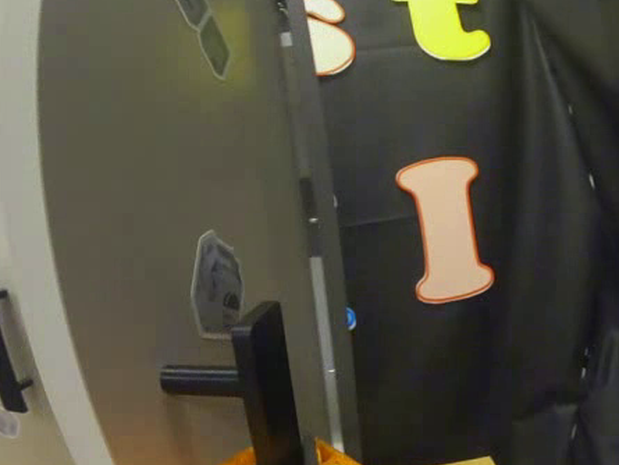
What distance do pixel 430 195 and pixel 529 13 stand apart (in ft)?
1.836

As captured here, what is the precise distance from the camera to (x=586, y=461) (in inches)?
28.45

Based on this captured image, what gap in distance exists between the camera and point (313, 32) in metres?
0.838

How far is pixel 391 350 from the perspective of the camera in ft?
2.775

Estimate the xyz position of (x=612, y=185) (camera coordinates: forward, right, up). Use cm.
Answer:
(68.3, 56.0, 10.6)

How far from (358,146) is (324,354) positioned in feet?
1.970

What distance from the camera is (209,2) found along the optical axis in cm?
19.5

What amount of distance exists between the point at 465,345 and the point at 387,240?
12.02 inches

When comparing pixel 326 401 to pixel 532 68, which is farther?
pixel 532 68

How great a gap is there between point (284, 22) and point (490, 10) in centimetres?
80.0

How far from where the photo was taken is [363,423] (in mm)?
848

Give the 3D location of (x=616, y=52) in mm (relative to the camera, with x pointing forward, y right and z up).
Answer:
(533, 492, 334)

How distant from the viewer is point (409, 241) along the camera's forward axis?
0.842m

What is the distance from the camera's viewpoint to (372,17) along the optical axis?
84.9 cm

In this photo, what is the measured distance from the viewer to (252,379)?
0.108 meters

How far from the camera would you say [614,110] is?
598mm

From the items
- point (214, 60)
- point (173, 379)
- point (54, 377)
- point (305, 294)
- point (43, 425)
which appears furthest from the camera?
point (43, 425)

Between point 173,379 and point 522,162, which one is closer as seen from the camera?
point 173,379

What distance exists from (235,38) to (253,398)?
208 millimetres

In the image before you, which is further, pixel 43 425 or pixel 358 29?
pixel 358 29

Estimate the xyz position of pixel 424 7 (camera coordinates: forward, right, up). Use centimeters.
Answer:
(85.1, 25.8, 56.7)

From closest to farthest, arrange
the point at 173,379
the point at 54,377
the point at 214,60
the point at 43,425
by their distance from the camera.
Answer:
the point at 54,377
the point at 173,379
the point at 214,60
the point at 43,425

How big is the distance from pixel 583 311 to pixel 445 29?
738 millimetres
